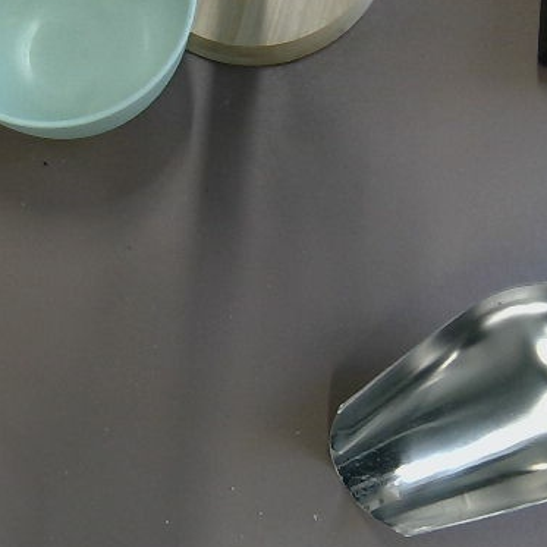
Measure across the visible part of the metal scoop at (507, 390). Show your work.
Real size ≈ 9.9 cm
Edge pixels: (484, 301), (538, 504)
Size in pixels = √((538 − 484)² + (504 − 301)²) = 210 px
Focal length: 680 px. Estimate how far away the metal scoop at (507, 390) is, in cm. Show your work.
Depth = focal length × real size / size in pixels = 680 × 9.9 / 210 = 32.1 cm
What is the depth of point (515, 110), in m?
0.366
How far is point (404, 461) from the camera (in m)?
0.332
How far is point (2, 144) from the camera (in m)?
0.372
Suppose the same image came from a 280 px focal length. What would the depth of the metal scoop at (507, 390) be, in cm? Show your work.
Depth = focal length × real size / size in pixels = 280 × 9.9 / 210 = 13.2 cm
